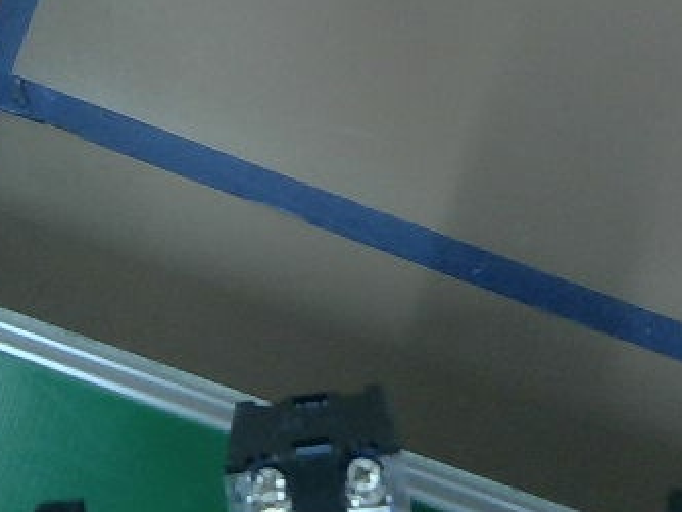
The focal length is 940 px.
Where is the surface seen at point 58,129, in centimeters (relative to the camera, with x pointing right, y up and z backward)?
(-7.7, 3.4, -25.2)

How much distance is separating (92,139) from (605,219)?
140 millimetres

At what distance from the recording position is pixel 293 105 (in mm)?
252

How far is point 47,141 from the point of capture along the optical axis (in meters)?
0.253

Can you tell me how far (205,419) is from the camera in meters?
0.193

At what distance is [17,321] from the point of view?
205 mm

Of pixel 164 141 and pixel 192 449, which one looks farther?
pixel 164 141

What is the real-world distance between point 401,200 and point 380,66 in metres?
0.037

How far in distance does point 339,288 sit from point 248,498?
119 millimetres

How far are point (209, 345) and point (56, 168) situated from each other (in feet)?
0.210

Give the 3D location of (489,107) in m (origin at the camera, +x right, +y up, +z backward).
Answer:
(0.040, 0.040, -0.252)

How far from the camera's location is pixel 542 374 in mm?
261

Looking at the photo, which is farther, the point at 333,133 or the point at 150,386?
the point at 333,133

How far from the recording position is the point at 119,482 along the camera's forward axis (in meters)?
0.194

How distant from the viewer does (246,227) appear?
0.256m

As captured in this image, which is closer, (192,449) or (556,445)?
(192,449)

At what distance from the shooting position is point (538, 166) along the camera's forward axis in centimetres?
25.4

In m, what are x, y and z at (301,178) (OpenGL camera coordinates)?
(-0.011, 0.021, -0.254)

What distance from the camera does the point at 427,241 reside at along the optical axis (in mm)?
256

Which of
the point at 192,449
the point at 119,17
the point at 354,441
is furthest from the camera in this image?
the point at 119,17

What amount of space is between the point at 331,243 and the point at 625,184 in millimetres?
80

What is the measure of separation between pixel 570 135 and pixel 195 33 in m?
0.105

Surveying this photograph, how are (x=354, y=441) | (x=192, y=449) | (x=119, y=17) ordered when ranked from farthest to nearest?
(x=119, y=17)
(x=192, y=449)
(x=354, y=441)
